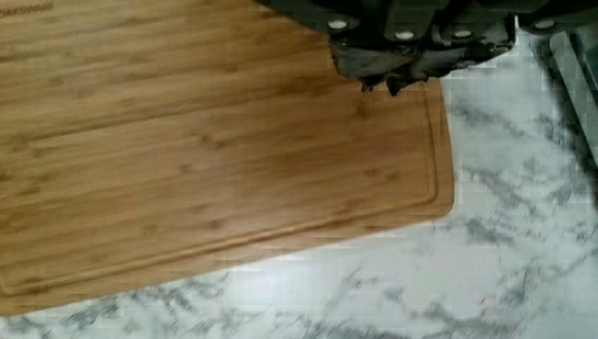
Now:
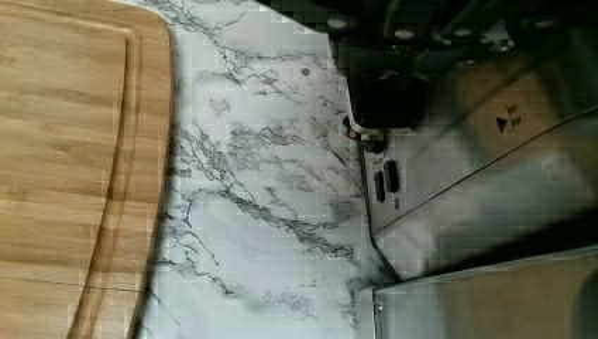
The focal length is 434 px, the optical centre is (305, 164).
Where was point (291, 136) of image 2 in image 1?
out of view
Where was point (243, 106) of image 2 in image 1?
out of view
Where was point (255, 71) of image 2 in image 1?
out of view
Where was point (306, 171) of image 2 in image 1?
out of view
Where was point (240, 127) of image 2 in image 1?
out of view
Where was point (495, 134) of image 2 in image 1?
out of view
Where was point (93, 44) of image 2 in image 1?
out of view
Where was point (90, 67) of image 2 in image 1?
out of view
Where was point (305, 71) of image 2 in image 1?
out of view
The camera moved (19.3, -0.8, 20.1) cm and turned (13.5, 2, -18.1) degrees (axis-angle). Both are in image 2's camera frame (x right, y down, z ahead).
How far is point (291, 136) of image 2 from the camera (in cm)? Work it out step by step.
Same point in image 1: out of view, so can't triangulate
Depth by eye ≈ 27.9 cm
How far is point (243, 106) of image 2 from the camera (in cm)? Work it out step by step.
Same point in image 1: out of view, so can't triangulate
Depth by eye ≈ 27.9 cm
